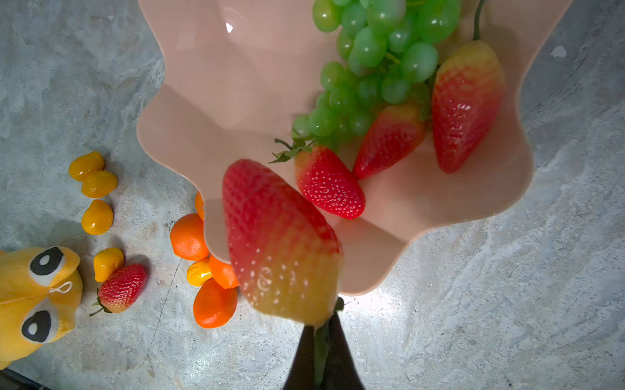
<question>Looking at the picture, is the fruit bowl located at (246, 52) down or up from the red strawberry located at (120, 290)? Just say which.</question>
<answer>up</answer>
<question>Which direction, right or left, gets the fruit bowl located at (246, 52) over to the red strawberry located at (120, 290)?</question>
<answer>left</answer>
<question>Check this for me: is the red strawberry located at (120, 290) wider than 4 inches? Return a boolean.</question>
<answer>False</answer>
